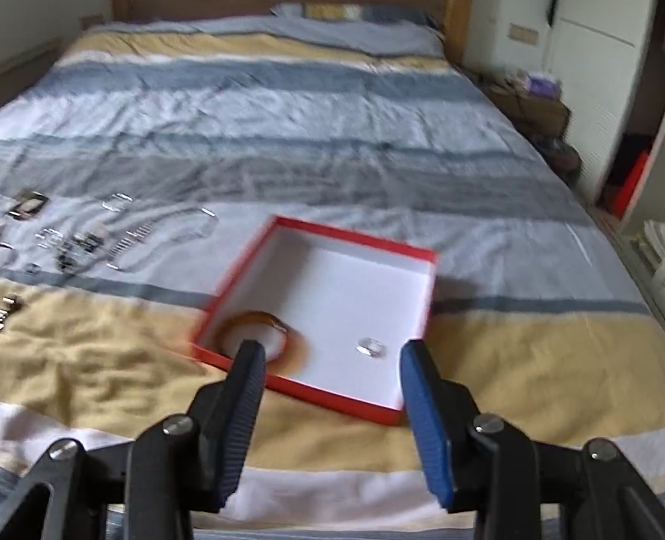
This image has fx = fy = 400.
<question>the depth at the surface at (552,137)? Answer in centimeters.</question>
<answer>160.3</answer>
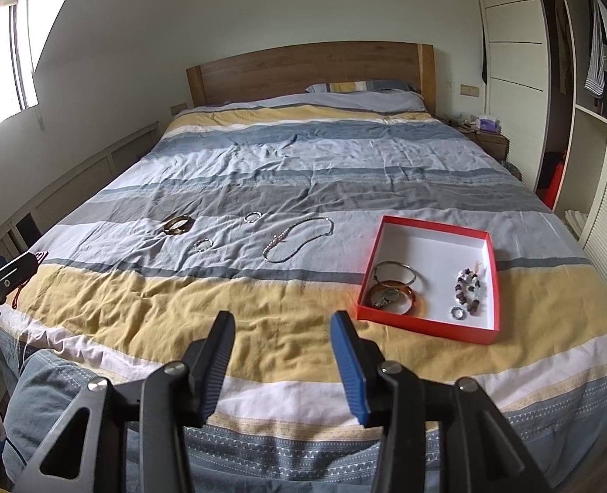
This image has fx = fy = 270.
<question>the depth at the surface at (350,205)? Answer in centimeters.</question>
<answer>59.2</answer>
